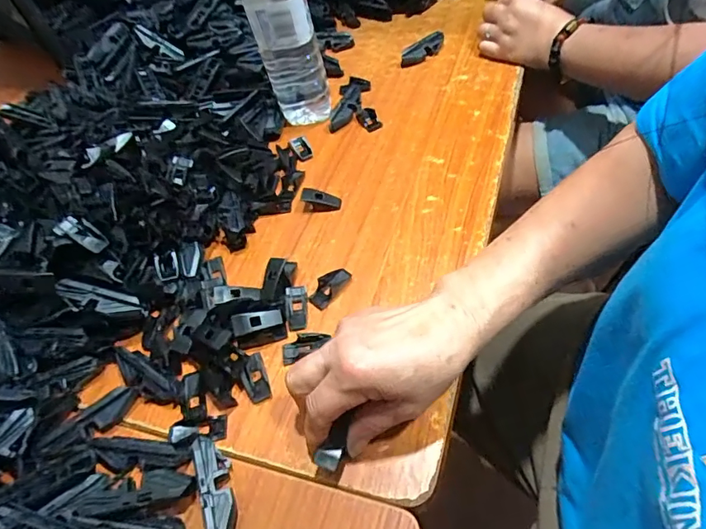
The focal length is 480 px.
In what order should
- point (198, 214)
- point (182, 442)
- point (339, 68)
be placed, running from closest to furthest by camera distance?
point (182, 442) < point (198, 214) < point (339, 68)

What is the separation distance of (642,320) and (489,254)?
117 mm

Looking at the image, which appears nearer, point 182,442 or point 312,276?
point 182,442

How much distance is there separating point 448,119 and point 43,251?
1.396 ft

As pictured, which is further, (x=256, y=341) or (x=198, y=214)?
(x=198, y=214)

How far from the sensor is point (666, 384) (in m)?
0.220

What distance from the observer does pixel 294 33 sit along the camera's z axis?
0.511 meters

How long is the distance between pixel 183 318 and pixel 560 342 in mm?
367

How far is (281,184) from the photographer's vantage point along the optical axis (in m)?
0.525

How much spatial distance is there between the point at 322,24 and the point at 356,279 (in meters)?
0.481

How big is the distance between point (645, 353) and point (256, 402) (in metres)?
0.278

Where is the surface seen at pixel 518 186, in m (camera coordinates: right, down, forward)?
(0.223, -0.105, 0.625)

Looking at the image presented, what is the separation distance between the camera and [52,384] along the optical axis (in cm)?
42.3

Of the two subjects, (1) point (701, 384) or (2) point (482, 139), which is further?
(2) point (482, 139)

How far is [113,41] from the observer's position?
690 millimetres

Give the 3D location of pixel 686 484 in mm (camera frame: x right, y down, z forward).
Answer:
(143, 94, 199)

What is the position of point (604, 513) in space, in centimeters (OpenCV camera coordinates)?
(15.5, 15.3, 29.1)

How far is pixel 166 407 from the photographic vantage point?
40.4 cm

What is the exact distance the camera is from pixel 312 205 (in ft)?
1.639

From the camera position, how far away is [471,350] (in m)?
0.308

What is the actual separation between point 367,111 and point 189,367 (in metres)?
0.352

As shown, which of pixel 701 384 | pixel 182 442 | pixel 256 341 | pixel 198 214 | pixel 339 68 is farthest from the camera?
pixel 339 68

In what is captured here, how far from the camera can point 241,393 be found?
1.294ft
